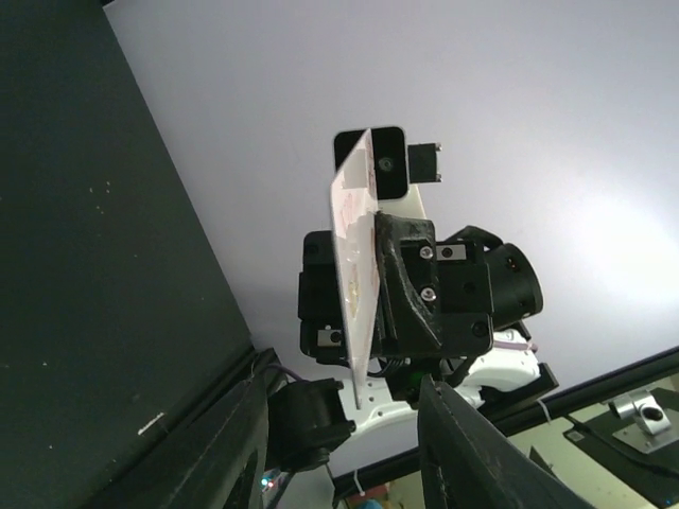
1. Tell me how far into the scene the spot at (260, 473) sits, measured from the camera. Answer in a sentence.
Its depth is about 90mm.
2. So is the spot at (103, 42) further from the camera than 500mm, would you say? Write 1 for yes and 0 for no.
1
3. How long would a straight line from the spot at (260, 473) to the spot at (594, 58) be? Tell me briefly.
roughly 854mm
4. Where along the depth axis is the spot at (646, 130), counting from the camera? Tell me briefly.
Roughly 704mm.
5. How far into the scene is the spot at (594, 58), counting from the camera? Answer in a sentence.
The spot at (594, 58) sits about 702mm away.
